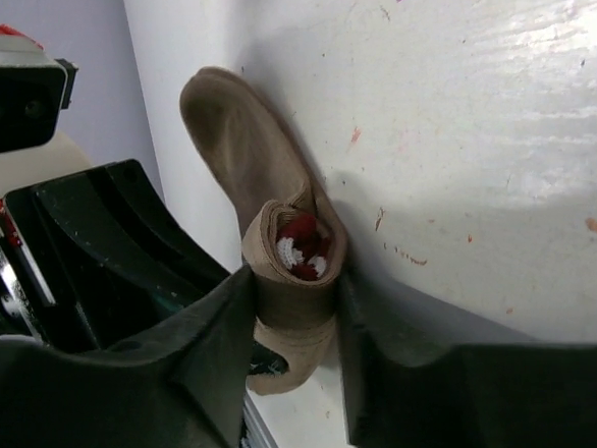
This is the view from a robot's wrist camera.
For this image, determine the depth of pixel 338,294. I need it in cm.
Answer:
13 cm or so.
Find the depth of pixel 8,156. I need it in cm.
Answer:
About 18 cm.
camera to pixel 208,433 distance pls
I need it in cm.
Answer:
8 cm or so.
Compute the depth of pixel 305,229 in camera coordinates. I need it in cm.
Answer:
14 cm, roughly.
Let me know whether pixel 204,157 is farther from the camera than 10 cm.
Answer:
yep
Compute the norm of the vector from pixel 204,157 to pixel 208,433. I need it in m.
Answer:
~0.17 m
